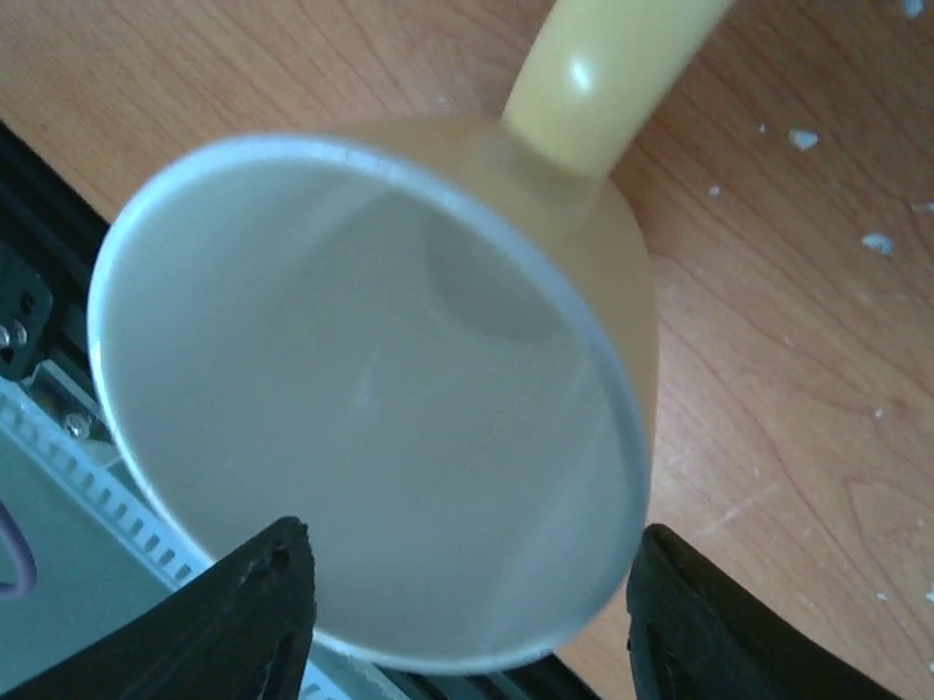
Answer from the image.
Distance from the claw tips to the mug located at (x=365, y=409) is estimated at 4.3 cm.
